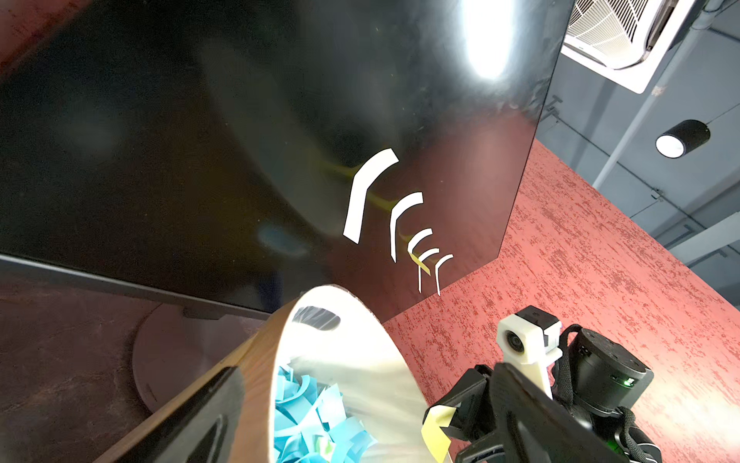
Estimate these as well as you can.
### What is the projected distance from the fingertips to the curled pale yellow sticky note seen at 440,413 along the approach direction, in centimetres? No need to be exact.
8 cm

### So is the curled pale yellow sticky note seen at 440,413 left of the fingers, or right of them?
Right

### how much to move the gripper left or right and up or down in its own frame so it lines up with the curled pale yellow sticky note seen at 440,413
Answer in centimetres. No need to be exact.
Right by 7 cm and down by 17 cm

